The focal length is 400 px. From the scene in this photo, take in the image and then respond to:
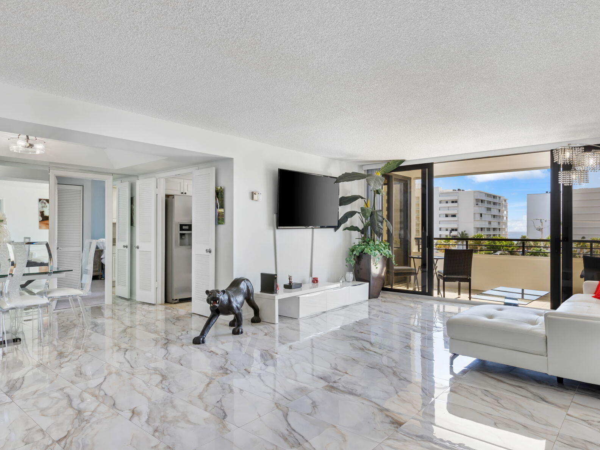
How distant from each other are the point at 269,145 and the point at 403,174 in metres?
2.47

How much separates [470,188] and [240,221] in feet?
16.7

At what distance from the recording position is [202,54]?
266 centimetres

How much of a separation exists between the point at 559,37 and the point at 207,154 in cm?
361

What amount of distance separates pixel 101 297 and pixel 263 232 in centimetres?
285

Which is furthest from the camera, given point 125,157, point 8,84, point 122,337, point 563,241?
point 125,157

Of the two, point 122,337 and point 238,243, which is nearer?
point 122,337

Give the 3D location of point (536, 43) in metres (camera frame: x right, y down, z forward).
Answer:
(1.46, -1.12, 2.41)

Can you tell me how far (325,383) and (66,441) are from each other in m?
1.59

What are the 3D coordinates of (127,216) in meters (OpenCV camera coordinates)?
(-2.73, -0.13, 6.44)

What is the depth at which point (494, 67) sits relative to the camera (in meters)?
2.77

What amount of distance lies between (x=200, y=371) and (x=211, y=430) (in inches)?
38.1

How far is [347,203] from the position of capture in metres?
6.34

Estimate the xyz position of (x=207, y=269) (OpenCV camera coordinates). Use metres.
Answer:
(-1.22, 0.58, 5.33)

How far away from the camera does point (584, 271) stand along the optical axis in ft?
16.0

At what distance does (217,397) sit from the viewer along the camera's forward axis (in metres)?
2.68

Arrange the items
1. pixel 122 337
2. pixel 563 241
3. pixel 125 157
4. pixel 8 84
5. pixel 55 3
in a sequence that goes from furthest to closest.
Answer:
1. pixel 125 157
2. pixel 563 241
3. pixel 122 337
4. pixel 8 84
5. pixel 55 3

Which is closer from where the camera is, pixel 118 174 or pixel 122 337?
pixel 122 337

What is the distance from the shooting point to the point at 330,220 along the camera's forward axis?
243 inches

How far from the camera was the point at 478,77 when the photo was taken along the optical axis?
116 inches

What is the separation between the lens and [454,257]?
6.32 meters

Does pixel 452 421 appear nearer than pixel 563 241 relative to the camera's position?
Yes

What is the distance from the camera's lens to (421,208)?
6.40 metres
